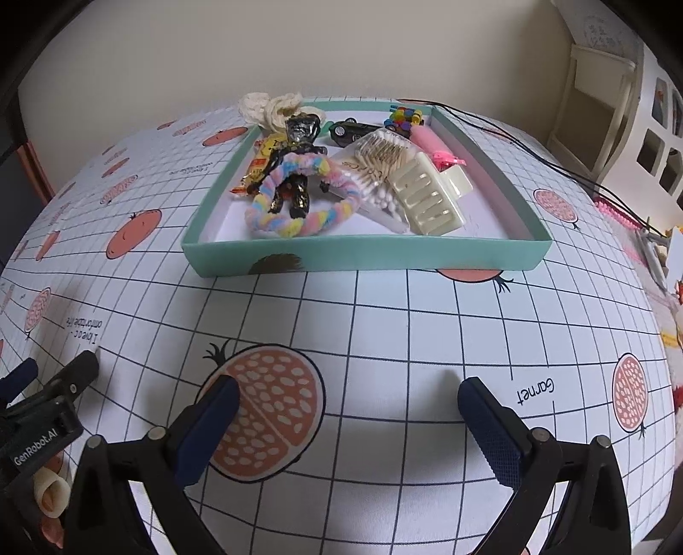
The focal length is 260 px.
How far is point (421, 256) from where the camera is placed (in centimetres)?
14.1

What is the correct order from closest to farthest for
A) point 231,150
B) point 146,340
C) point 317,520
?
point 317,520 < point 146,340 < point 231,150

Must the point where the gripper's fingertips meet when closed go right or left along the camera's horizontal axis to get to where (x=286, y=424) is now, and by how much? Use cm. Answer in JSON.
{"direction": "left", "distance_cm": 2.8}

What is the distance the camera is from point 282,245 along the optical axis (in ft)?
0.428

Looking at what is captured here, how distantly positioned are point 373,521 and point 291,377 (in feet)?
0.253

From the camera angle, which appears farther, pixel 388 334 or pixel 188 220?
pixel 188 220

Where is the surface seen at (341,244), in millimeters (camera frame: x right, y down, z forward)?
(-2, -29, 132)

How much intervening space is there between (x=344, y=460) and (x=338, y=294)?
3.37 inches

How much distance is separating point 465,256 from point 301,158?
0.115m

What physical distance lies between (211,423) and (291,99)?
12.11 inches

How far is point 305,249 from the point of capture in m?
0.134

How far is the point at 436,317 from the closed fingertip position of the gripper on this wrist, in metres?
0.055

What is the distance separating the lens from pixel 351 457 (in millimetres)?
98

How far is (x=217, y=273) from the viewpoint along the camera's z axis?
14.7cm

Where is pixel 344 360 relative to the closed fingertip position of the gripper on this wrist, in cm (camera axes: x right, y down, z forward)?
(-0.2, -0.9, -0.6)

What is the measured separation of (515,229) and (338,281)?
0.473 ft

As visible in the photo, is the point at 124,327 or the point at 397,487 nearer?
the point at 397,487

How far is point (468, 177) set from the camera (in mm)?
219

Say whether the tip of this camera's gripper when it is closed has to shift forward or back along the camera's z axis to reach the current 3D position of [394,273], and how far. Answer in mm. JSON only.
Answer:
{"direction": "forward", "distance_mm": 23}

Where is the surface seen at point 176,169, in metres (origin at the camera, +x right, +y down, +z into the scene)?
(-0.219, -0.171, 0.255)

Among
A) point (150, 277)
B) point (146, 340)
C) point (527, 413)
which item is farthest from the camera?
point (150, 277)

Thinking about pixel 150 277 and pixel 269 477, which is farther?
pixel 150 277

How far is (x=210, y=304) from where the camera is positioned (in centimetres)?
14.1

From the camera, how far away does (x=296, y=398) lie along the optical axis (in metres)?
0.113

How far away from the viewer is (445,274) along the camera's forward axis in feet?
0.498

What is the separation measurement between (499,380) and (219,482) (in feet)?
0.477

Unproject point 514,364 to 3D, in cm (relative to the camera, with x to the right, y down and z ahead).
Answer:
(9.1, 3.4, 11.9)
